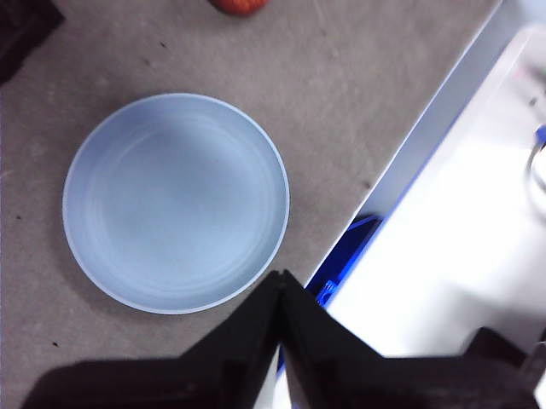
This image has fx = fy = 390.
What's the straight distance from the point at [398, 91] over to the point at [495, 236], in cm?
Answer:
17.0 cm
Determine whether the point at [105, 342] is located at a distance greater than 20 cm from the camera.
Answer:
yes
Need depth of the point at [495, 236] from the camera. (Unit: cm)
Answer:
36.9 cm
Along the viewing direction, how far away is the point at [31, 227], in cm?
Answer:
36.2 cm
